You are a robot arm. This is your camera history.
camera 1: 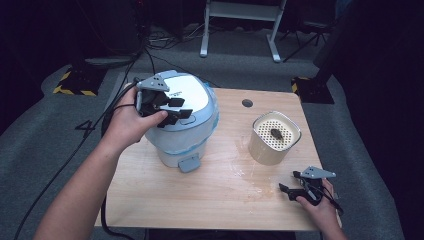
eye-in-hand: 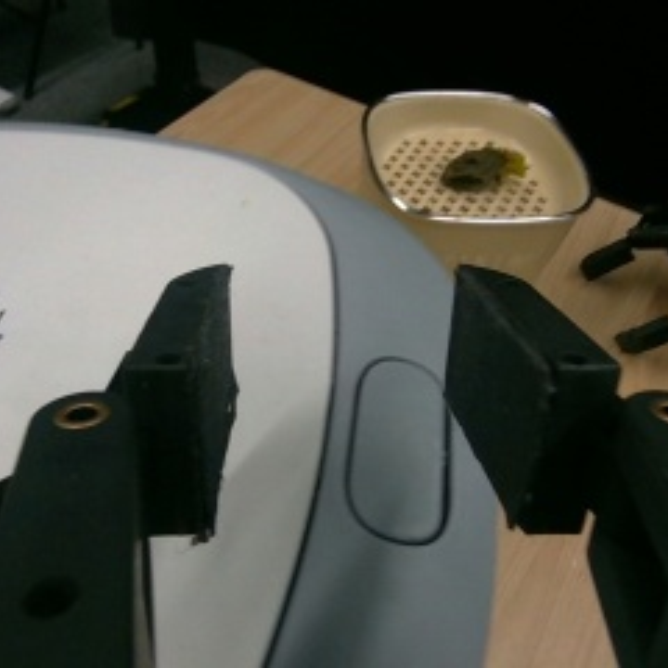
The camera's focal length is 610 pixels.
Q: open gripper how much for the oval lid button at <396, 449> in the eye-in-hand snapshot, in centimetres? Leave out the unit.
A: 2.1
